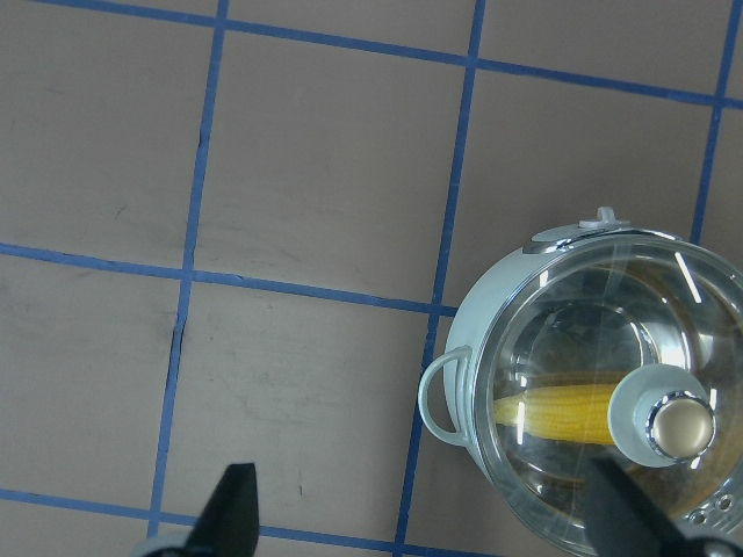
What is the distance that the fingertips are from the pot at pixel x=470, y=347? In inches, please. around 9.9in
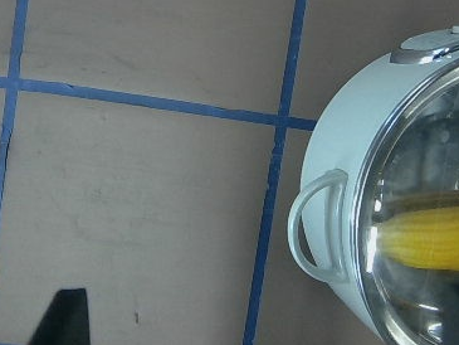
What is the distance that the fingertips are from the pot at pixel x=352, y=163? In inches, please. around 8.9in
